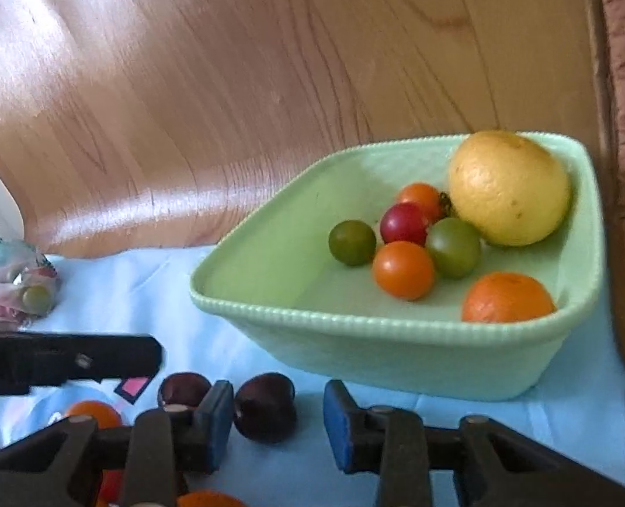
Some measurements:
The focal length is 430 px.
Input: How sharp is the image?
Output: Slightly soft and grainy
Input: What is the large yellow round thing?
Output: A citrus fruit
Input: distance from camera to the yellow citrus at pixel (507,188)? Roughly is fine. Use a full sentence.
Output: Measured from the camera, the yellow citrus at pixel (507,188) is 184 millimeters away.
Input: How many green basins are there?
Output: There is one green basin.
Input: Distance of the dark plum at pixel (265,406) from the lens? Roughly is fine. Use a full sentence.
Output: Looking through the camera, the dark plum at pixel (265,406) is about 159 millimeters away.
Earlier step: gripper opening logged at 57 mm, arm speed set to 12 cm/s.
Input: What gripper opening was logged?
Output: The logged gripper opening was 57 mm.
